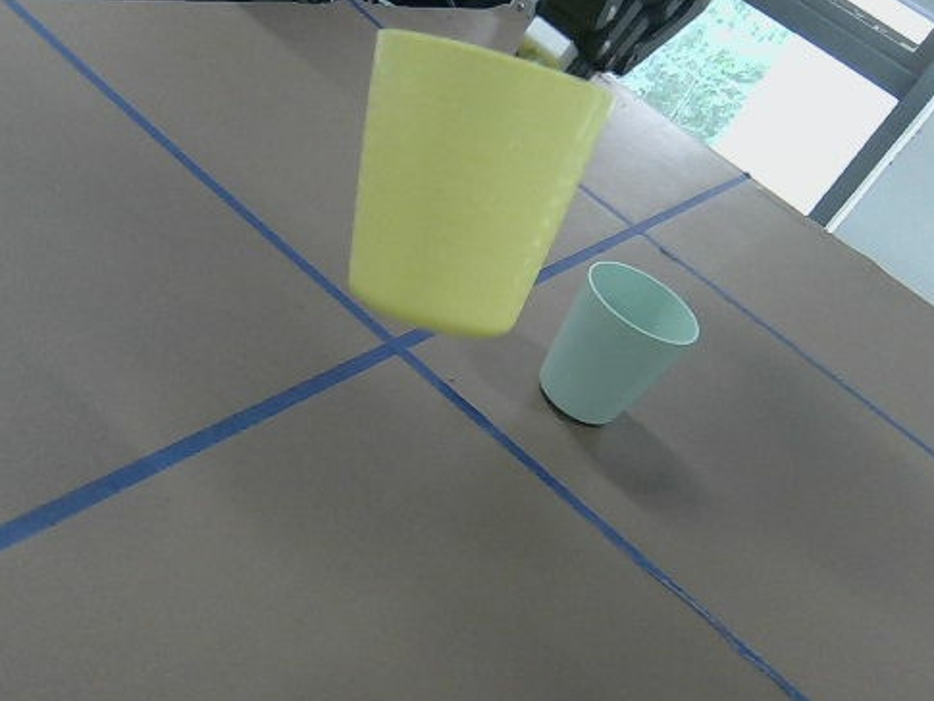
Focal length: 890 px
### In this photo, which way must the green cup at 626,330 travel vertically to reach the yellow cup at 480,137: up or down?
up

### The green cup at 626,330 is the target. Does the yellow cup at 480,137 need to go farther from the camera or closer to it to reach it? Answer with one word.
farther

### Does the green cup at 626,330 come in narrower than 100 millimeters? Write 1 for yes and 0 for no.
1

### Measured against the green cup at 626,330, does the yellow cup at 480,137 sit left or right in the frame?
left

